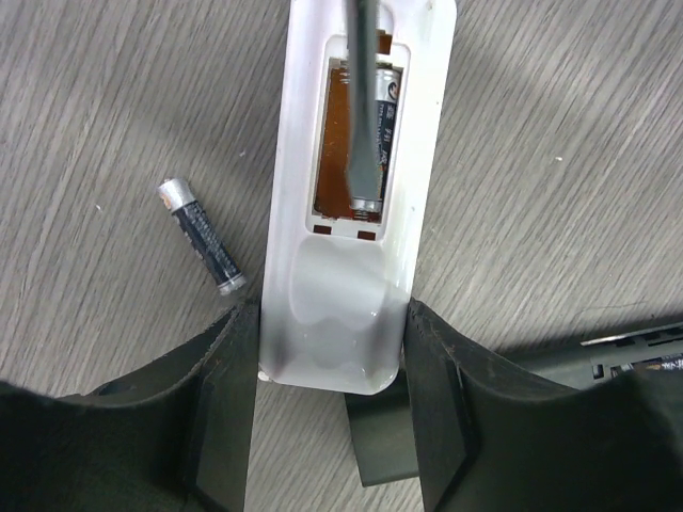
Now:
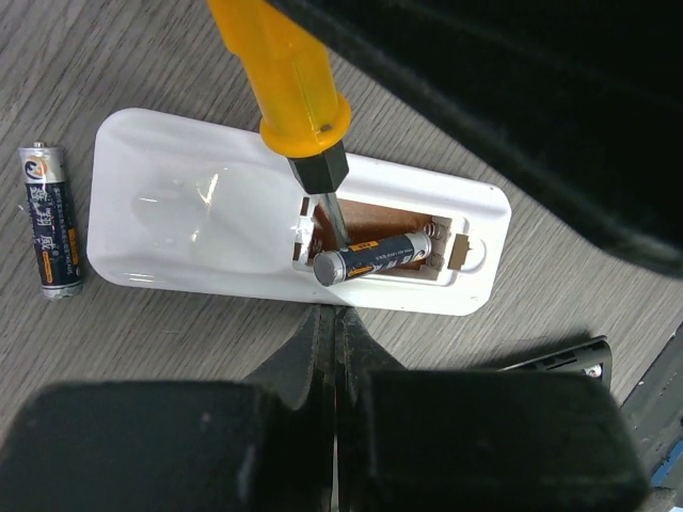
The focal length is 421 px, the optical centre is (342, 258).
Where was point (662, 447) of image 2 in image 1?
out of view
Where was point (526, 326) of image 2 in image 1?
[614, 291]
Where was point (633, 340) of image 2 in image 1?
out of view
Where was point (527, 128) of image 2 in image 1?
moved
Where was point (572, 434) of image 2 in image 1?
on the gripper
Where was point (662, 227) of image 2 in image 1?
moved
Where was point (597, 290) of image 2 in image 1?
out of view
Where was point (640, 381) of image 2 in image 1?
out of view
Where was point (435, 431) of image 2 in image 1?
on the gripper
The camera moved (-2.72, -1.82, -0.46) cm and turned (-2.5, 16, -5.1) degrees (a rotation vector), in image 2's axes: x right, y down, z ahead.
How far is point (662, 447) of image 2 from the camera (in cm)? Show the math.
Same point in image 1: out of view, so can't triangulate
Depth by eye ≈ 23.7 cm
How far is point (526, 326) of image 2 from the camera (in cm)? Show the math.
Same point in image 1: (614, 291)
Lens distortion: small
With the camera's turn undone = (614, 291) rotated by (2.5, -16, 5.1) degrees = (467, 286)
Shift in x = 467 - 526 = -59 px
Pixels from centre = 467 - 342 = 125 px
Depth = (focal length * move right - pixels from centre * move ahead) / shift = (421 * (-2.72) - 125 * (-0.46)) / (-59) = (-1145.12 - (-57.5)) / (-59) = -1087.62 / (-59) = 18.4 cm
